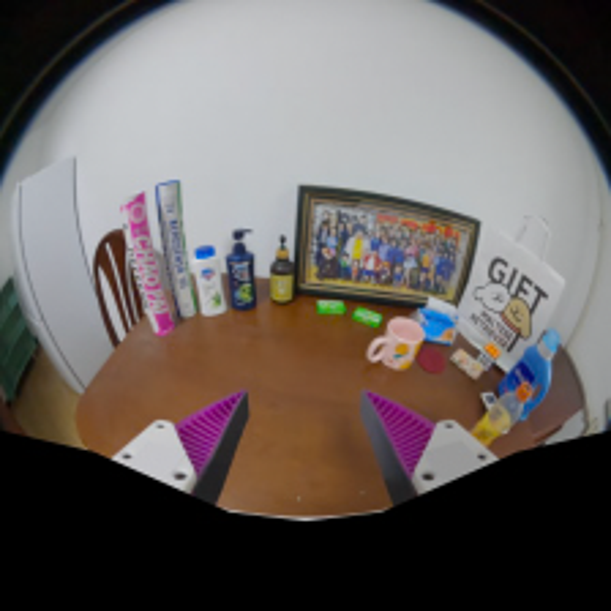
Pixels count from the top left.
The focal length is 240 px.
The real-world distance between the plain white wall located at 328,110 and the round brown wooden table located at 274,369 is approximately 76.0 cm.
Looking at the orange cup-like vessel located at 405,342 and the blue label located at 208,279, the camera sits closer to the orange cup-like vessel.
Between the orange cup-like vessel located at 405,342 and the spot at pixel 358,462, the distance is 27.9 cm.
The 3D distance between the spot at pixel 268,227 and the blue label located at 208,279 comes to 29.0 cm.
Measured from the camera, the spot at pixel 200,364 is 52.4 cm away.
For the spot at pixel 358,462 versus the plain white wall located at 328,110, closer to the camera is the spot at pixel 358,462.
